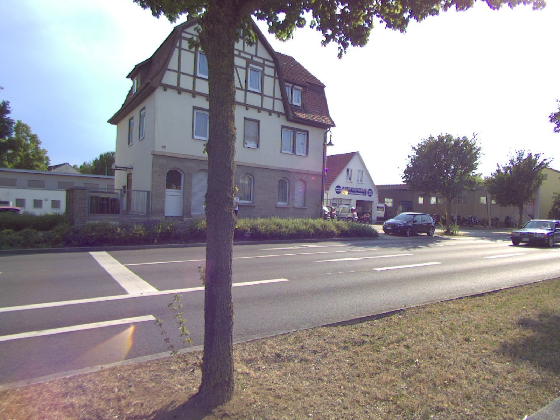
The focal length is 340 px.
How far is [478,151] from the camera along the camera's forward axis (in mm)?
26033

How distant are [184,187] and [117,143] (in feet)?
27.7

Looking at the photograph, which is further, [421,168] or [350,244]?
[421,168]

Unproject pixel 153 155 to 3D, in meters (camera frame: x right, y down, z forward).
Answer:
(-5.96, -2.46, 16.08)

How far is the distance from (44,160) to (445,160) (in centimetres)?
6991

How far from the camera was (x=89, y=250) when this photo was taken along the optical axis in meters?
11.1

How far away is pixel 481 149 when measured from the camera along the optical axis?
25922 millimetres

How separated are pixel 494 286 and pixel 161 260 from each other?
7.85 m

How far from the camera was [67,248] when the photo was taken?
11.3 metres

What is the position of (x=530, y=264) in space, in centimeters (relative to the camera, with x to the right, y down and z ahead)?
(742, 154, 1043)

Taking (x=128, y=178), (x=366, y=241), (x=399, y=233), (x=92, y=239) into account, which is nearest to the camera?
(x=92, y=239)

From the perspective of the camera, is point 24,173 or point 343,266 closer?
point 343,266

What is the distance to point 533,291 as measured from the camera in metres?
6.28

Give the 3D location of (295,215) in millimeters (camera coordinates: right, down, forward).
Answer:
(970, 322, 21276)

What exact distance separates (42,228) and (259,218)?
916 centimetres

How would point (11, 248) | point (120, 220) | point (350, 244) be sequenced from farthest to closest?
point (350, 244) → point (120, 220) → point (11, 248)

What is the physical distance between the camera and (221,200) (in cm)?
227

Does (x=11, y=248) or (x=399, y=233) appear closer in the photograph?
(x=11, y=248)

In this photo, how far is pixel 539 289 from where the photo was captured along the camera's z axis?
642 centimetres

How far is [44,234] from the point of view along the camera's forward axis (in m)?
11.7

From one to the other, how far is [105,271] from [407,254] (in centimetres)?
944

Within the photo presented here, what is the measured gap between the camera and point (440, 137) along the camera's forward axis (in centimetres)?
2513

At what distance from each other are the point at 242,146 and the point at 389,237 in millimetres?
9569
